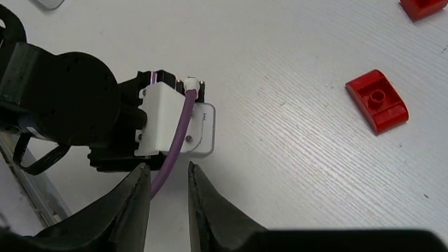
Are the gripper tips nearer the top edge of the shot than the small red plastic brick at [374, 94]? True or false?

false

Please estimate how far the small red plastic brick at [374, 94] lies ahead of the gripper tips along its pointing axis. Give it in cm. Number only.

16.6

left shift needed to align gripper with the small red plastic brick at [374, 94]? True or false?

false

